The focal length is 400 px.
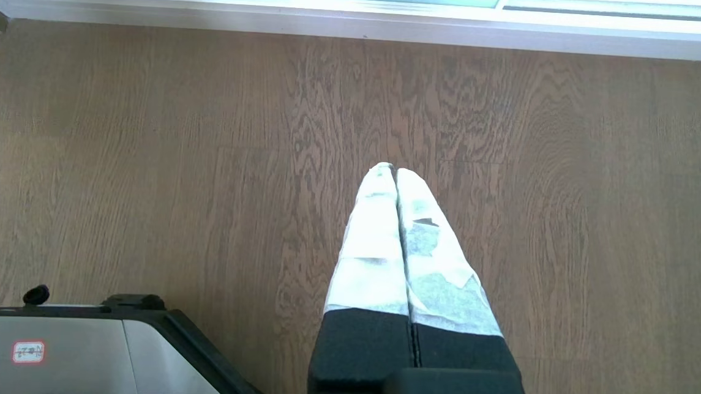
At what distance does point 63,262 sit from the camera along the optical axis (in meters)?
0.682

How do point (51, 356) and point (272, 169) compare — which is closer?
point (51, 356)

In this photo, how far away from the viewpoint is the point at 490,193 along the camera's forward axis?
0.700 meters

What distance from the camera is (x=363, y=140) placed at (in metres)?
0.717

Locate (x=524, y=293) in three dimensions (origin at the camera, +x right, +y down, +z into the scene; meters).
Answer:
(0.303, 0.168, 0.676)

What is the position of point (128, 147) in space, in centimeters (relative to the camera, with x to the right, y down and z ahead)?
(-40.2, -8.9, 71.6)

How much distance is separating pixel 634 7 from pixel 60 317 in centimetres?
90.5

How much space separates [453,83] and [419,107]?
0.080 metres

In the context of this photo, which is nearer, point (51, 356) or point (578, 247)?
point (51, 356)

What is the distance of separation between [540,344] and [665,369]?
0.222 m

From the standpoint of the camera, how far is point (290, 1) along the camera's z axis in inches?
26.72

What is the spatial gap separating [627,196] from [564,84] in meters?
0.236

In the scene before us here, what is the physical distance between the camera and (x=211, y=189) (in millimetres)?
703

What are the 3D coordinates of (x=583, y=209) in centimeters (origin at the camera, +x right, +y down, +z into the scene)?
(42.0, 2.2, 69.8)

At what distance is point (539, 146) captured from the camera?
2.341ft

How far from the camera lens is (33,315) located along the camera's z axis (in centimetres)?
41.2

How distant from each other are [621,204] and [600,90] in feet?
0.711

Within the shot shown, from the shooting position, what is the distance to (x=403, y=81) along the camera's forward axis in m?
0.734

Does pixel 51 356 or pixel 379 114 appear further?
pixel 379 114

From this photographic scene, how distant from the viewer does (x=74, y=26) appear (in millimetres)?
754

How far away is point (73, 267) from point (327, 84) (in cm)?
55.1
